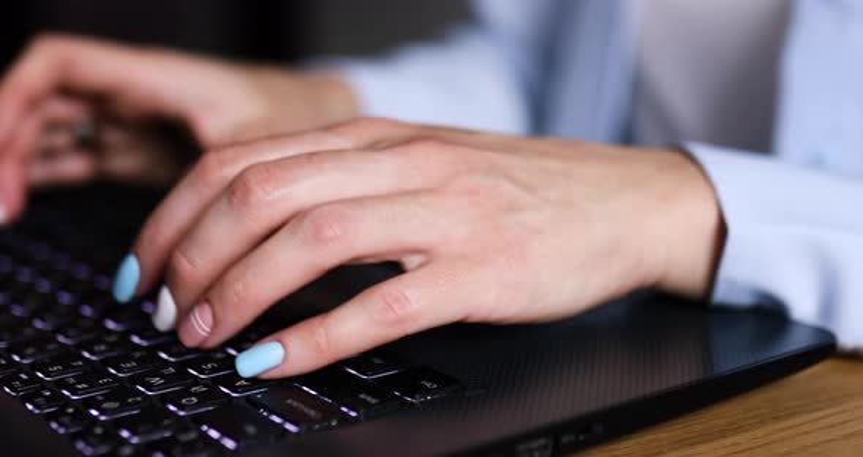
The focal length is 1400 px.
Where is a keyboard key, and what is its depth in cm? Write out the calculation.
Location: (351, 393)
Edges: (300, 377), (398, 407)
Apparent span = √((398 − 300)² + (407 − 377)²) = 102 px
True span ≈ 2.8 cm
Depth = focal length × true span / apparent span = 1400 × 2.8 / 102 = 38.4 cm
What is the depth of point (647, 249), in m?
0.454
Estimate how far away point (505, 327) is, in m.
0.443
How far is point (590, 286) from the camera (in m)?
0.442
